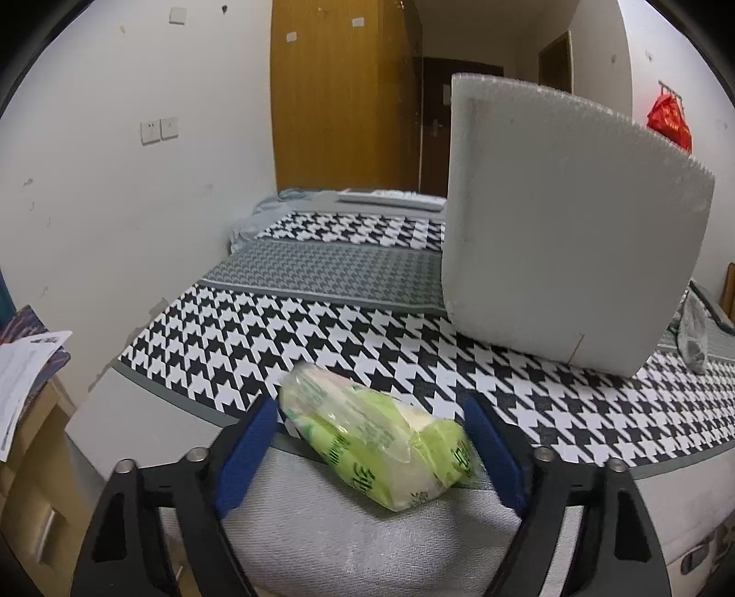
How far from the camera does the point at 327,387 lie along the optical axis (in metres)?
0.116

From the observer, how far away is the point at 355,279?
25.3 centimetres

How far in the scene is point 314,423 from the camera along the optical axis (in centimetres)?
10.9

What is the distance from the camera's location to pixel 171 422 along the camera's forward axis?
5.05 inches

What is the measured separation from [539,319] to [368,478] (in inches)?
5.31

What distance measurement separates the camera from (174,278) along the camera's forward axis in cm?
89.4

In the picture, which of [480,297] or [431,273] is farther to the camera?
[431,273]

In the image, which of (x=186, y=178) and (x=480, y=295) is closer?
(x=480, y=295)

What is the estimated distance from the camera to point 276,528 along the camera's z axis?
9.1cm

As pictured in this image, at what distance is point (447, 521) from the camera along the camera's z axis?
0.094m

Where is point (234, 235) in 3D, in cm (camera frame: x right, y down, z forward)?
(-59.3, -36.9, 110.6)

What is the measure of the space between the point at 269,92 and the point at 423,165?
276.2 cm

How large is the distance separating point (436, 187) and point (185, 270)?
137.17 inches

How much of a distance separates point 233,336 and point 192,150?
42.51 inches

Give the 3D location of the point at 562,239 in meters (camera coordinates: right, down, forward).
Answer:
(0.103, -0.043, 0.120)

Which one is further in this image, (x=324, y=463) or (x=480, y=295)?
(x=480, y=295)

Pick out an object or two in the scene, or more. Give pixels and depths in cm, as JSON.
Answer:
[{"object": "green plastic-wrapped pack", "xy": [381, 442], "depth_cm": 9.4}, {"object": "white foam box", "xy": [569, 229], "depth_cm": 11.6}]

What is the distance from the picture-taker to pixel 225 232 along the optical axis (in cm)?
113.8
